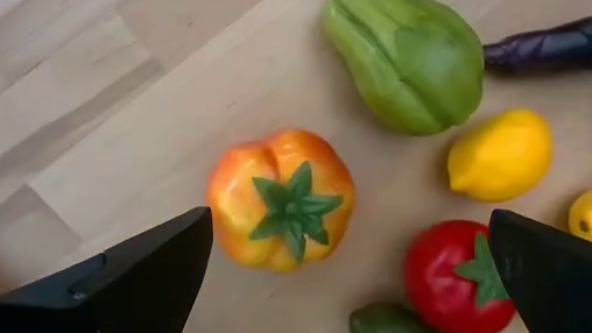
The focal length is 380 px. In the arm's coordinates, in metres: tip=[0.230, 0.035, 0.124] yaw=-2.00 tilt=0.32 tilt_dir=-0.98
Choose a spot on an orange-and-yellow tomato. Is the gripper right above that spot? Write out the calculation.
Orange-and-yellow tomato: at (279, 197)
Going straight down, the gripper lands at: (300, 187)
Offset right in the image ~ -0.010 m
Offset up in the image ~ -0.005 m
Image right, in the arm's axes = (cos(yaw), sin(yaw)) = (cos(-2.00), sin(-2.00)) = (-0.416, -0.909)
Image up, in the arm's axes = (-sin(yaw), cos(yaw)) = (0.909, -0.416)
Move = offset right * image right + offset up * image up = -0.010 * (-0.416, -0.909) + (-0.005) * (0.909, -0.416) = (0.000, 0.011) m
Target = tip + move = (0.230, 0.035) + (0.000, 0.011) = (0.230, 0.046) m
Distance to move = sqrt(0.000**2 + 0.011**2) = 0.011 m
Lined up (within 0.02 m)? 0.011 < 0.02, so yes
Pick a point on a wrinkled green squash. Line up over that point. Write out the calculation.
Wrinkled green squash: at (408, 52)
Going straight down, the gripper lands at: (300, 187)
Offset right in the image ~ 0.058 m
Offset up in the image ~ 0.067 m
Image right, in the arm's axes = (cos(yaw), sin(yaw)) = (cos(-2.00), sin(-2.00)) = (-0.416, -0.909)
Image up, in the arm's axes = (-sin(yaw), cos(yaw)) = (0.909, -0.416)
Move = offset right * image right + offset up * image up = 0.058 * (-0.416, -0.909) + 0.067 * (0.909, -0.416) = (0.037, -0.081) m
Target = tip + move = (0.230, 0.035) + (0.037, -0.081) = (0.267, -0.046) m
Distance to move = sqrt(0.037**2 + (-0.081)**2) = 0.089 m
Lined up before moving (within 0.02 m)? 0.089 >= 0.02, so no
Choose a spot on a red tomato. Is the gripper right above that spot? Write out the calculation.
Red tomato: at (458, 277)
Going straight down, the gripper lands at: (300, 187)
Offset right in the image ~ 0.091 m
Offset up in the image ~ -0.054 m
Image right, in the arm's axes = (cos(yaw), sin(yaw)) = (cos(-2.00), sin(-2.00)) = (-0.416, -0.909)
Image up, in the arm's axes = (-sin(yaw), cos(yaw)) = (0.909, -0.416)
Move = offset right * image right + offset up * image up = 0.091 * (-0.416, -0.909) + (-0.054) * (0.909, -0.416) = (-0.087, -0.060) m
Target = tip + move = (0.230, 0.035) + (-0.087, -0.060) = (0.143, -0.025) m
Distance to move = sqrt((-0.087)**2 + (-0.060)**2) = 0.106 m
Lined up (within 0.02 m)? 0.106 >= 0.02, so no
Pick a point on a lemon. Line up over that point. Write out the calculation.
Lemon: at (499, 153)
Going straight down, the gripper lands at: (300, 187)
Offset right in the image ~ 0.120 m
Offset up in the image ~ 0.014 m
Image right, in the arm's axes = (cos(yaw), sin(yaw)) = (cos(-2.00), sin(-2.00)) = (-0.416, -0.909)
Image up, in the arm's axes = (-sin(yaw), cos(yaw)) = (0.909, -0.416)
Move = offset right * image right + offset up * image up = 0.120 * (-0.416, -0.909) + 0.014 * (0.909, -0.416) = (-0.037, -0.115) m
Target = tip + move = (0.230, 0.035) + (-0.037, -0.115) = (0.193, -0.080) m
Distance to move = sqrt((-0.037)**2 + (-0.115)**2) = 0.121 m
Lined up before moving (within 0.02 m)? 0.121 >= 0.02, so no
